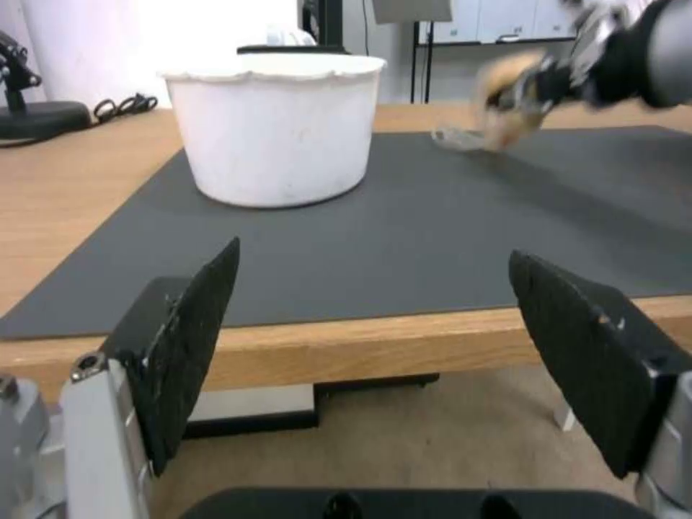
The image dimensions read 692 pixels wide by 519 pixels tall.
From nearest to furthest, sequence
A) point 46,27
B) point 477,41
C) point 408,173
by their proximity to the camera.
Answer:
point 408,173 < point 46,27 < point 477,41

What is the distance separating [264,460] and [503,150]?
92.3 centimetres

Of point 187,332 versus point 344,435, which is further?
point 344,435

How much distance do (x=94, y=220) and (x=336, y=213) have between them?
22.6 centimetres

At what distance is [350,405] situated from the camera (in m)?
1.201

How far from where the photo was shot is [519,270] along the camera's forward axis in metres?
0.122

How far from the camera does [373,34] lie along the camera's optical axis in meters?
2.773

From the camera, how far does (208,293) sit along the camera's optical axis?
10.7 centimetres

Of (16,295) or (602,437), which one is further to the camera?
(16,295)

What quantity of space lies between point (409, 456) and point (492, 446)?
268 mm

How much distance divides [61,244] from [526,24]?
10.619ft

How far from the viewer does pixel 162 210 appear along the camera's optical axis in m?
0.336

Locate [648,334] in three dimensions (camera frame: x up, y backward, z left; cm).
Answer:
(-1.3, -8.1, -7.1)

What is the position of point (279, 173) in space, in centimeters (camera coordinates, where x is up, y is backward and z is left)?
(6.0, -31.9, 5.9)

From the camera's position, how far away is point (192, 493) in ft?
3.213

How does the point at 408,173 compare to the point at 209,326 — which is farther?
the point at 408,173

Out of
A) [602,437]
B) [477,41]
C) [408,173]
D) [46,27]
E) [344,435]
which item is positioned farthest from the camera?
[477,41]

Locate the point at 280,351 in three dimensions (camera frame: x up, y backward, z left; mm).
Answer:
(-41, -216, 39)

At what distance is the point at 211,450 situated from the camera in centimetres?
107.8

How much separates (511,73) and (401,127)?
217 mm

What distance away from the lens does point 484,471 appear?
40.48 inches

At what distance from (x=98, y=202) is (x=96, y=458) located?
372 mm

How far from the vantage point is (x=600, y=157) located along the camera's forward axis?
475 millimetres
